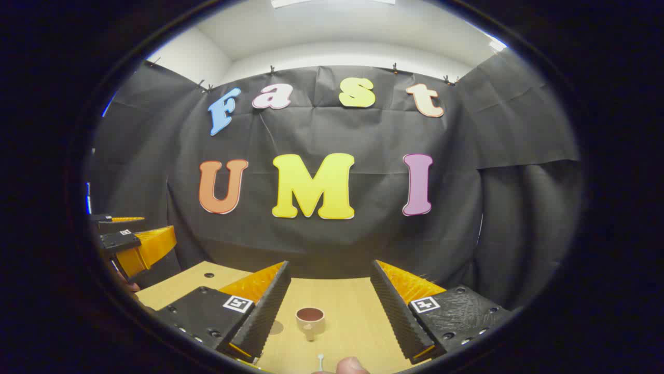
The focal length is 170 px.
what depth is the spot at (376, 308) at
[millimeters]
470 millimeters
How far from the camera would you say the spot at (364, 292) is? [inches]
23.5 inches
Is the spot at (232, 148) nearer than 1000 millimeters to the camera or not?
yes
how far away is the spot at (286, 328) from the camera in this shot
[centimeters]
35.9 centimeters
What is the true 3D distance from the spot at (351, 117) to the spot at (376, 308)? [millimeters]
889 millimeters
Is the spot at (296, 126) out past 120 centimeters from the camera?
no
